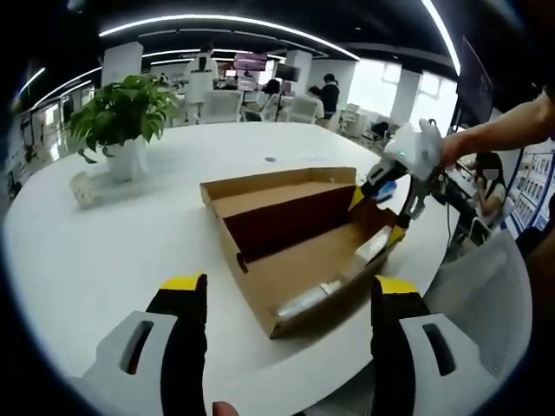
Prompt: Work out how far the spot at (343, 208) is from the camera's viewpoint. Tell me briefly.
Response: The spot at (343, 208) lies at roughly 393mm from the camera.

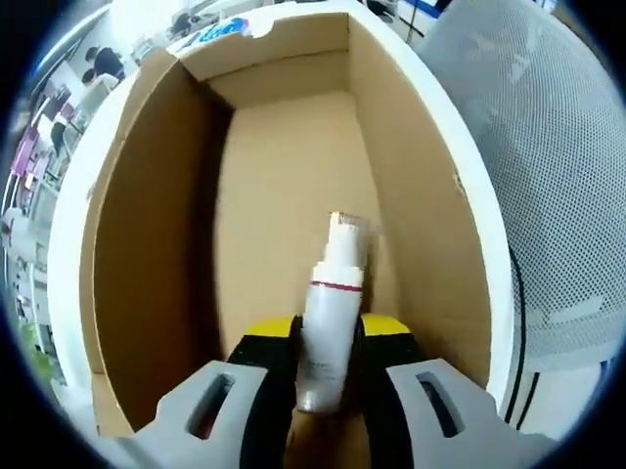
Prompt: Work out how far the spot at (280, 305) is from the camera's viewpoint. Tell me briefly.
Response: The spot at (280, 305) lies at roughly 128mm from the camera.

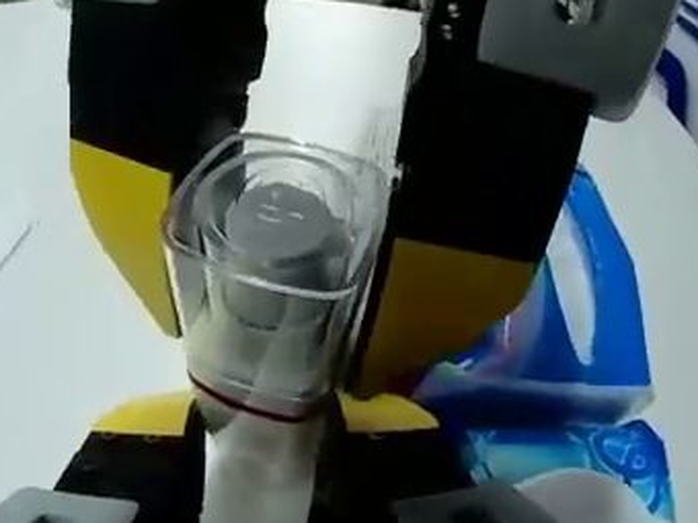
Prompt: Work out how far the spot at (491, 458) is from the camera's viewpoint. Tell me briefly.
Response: The spot at (491, 458) lies at roughly 101mm from the camera.

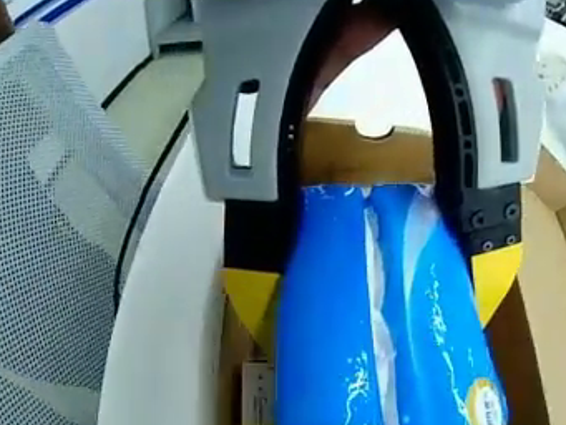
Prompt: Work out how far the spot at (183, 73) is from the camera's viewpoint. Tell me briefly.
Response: The spot at (183, 73) lies at roughly 2052mm from the camera.

